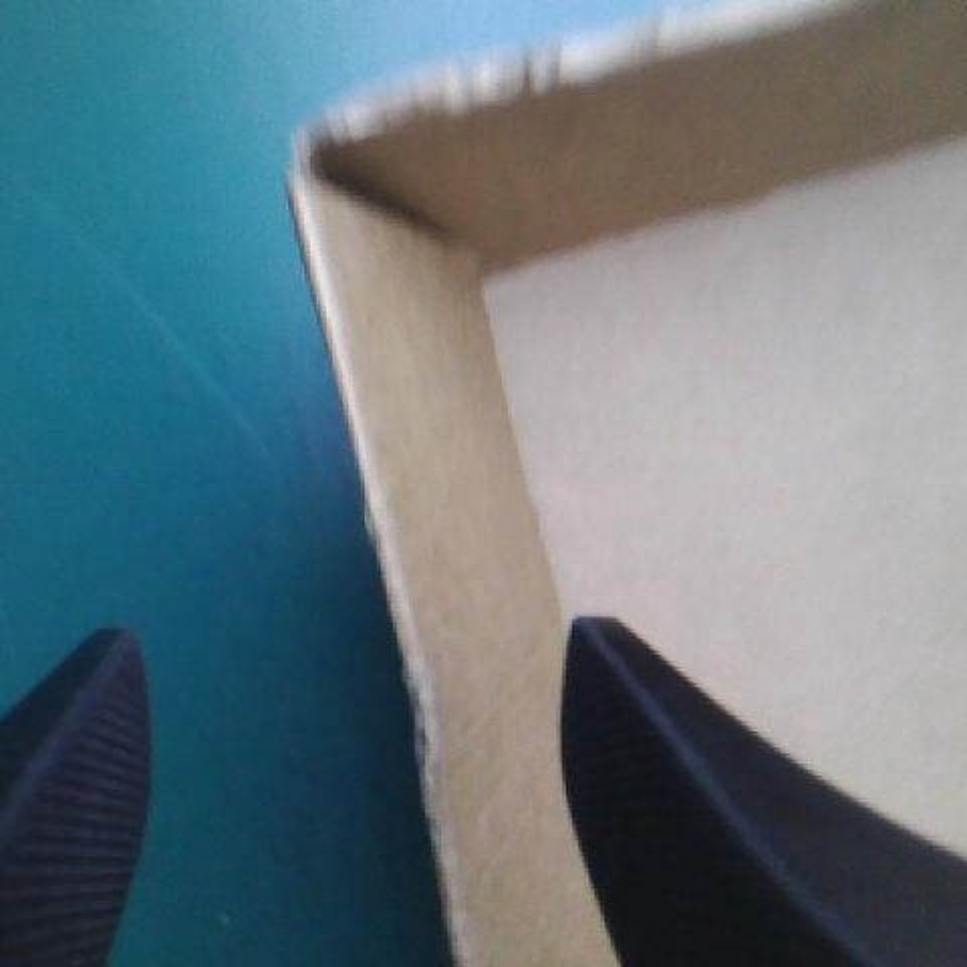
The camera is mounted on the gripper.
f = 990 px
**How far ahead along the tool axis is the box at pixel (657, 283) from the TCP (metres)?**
Close to 0.135m.

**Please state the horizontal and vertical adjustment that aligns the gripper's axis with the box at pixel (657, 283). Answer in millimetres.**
It's 74mm right and 21mm up.

